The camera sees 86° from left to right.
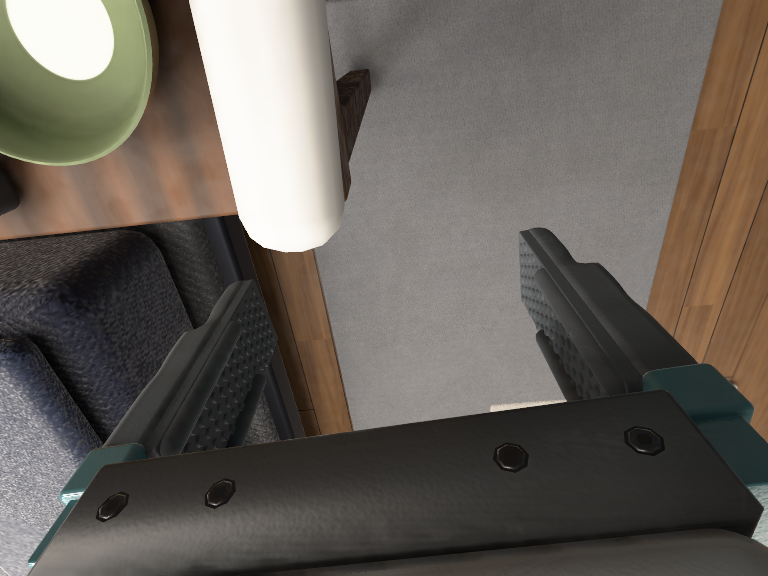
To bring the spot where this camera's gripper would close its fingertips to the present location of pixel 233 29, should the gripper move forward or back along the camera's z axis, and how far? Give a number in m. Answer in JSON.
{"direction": "forward", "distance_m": 0.046}

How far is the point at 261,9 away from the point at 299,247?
0.128m

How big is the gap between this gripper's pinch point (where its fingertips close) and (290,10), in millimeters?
149

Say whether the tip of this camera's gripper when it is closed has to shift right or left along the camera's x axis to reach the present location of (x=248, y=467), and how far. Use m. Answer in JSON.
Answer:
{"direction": "left", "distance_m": 0.023}

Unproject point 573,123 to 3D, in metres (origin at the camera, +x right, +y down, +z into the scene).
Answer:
(0.481, -0.417, 1.049)

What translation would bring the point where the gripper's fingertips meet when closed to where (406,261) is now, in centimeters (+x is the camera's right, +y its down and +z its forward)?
(6.6, -8.0, 109.4)

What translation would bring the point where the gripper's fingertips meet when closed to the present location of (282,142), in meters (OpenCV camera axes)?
(-0.058, -0.080, 0.073)

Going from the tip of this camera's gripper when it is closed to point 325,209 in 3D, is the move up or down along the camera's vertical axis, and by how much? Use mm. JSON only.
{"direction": "up", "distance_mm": 49}

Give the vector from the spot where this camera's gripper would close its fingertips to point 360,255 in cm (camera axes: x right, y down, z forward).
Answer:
(-7.2, -9.8, 108.5)

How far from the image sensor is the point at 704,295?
52.69 inches

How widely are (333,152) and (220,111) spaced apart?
65mm

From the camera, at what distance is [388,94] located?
1016mm

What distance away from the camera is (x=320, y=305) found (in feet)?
4.469

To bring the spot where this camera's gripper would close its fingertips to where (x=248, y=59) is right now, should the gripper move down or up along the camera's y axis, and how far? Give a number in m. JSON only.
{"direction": "up", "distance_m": 0.114}

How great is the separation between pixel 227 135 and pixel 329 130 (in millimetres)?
57

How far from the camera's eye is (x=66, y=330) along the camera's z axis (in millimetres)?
592

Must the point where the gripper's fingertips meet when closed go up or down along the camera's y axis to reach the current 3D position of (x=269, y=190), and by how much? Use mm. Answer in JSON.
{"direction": "up", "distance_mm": 57}

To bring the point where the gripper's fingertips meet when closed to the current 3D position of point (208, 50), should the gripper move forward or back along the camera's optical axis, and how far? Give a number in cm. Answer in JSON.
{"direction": "forward", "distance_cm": 5.7}

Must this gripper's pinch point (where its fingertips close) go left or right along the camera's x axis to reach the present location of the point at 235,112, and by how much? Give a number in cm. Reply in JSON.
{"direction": "left", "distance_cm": 8.1}

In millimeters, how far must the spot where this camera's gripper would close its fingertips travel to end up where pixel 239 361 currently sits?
58
